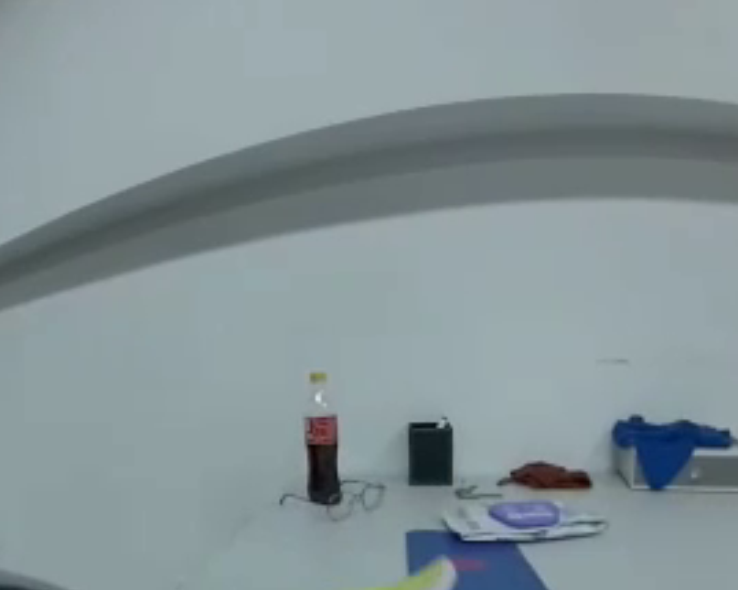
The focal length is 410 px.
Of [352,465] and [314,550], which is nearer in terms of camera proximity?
[314,550]

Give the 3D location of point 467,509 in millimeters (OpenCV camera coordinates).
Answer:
(173, 319, 619)

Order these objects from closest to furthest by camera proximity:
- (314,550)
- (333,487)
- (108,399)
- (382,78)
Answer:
1. (314,550)
2. (333,487)
3. (382,78)
4. (108,399)

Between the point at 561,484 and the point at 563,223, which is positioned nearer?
the point at 561,484

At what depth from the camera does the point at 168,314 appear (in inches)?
41.10

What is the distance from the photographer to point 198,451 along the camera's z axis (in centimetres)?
97.4

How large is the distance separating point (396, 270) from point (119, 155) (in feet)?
2.464

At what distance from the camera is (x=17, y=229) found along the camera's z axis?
98.1 cm

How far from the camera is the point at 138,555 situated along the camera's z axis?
0.934m

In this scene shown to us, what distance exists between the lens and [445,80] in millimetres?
898

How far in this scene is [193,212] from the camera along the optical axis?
3.547 feet

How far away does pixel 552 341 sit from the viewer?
3.097 feet

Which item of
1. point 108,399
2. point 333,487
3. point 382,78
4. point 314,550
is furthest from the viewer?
point 108,399

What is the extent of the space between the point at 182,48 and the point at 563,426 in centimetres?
126.9

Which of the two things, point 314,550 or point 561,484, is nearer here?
point 314,550

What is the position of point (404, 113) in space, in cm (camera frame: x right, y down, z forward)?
(8.5, -37.1, 90.5)

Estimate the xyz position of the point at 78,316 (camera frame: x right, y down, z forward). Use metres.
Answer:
(-0.874, 0.021, 1.077)

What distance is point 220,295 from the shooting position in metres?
1.037

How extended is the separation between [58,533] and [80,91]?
1467 millimetres

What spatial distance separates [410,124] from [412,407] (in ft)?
1.997

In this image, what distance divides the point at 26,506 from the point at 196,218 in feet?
3.974

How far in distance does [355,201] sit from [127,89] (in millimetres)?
677

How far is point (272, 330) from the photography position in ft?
3.309
